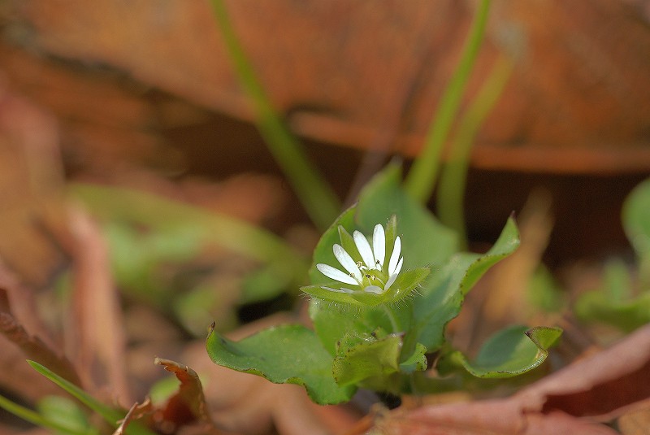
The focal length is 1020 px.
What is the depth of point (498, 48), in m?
0.099
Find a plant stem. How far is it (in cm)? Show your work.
Position in the image: (464, 149)
Endpoints: (444, 224), (498, 58)
Apparent size = sqrt((498 - 444)^2 + (224 - 58)^2) = 175 px
True size ≈ 1.7 cm
Distance = focal length * true size / apparent size = 1020 * 1.7 / 175 = 9.9 cm
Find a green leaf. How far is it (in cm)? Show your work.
Position in the image: (283, 360)
Endpoints: (208, 336), (354, 388)
Apparent size = sqrt((354 - 208)^2 + (388 - 336)^2) = 155 px
True size ≈ 1.1 cm
Distance = focal length * true size / apparent size = 1020 * 1.1 / 155 = 7.2 cm
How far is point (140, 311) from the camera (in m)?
0.102
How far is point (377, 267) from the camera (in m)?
0.068
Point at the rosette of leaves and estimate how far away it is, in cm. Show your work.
Position in the image: (383, 304)
Endpoints: (214, 360), (517, 245)
Apparent size = sqrt((517 - 214)^2 + (360 - 245)^2) = 324 px
True size ≈ 2.2 cm
Distance = focal length * true size / apparent size = 1020 * 2.2 / 324 = 6.9 cm
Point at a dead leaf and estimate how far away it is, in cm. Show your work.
Position in the image: (95, 314)
Endpoints: (80, 210), (108, 395)
Apparent size = sqrt((108 - 80)^2 + (395 - 210)^2) = 187 px
True size ≈ 1.7 cm
Distance = focal length * true size / apparent size = 1020 * 1.7 / 187 = 9.3 cm
